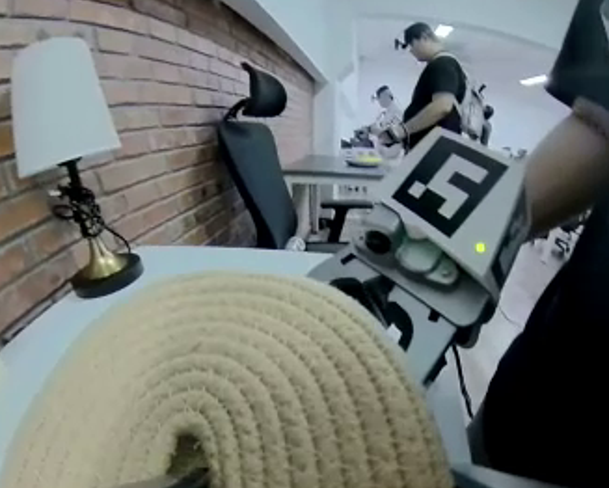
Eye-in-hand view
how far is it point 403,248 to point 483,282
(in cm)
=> It's about 5.3 cm.
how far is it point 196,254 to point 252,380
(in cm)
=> It's about 47.5 cm.
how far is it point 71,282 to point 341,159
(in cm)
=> It's about 218.0 cm.
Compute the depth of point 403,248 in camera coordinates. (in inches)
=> 6.8 in.
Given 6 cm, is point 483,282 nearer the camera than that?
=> No
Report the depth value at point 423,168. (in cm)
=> I'd estimate 16.8 cm.
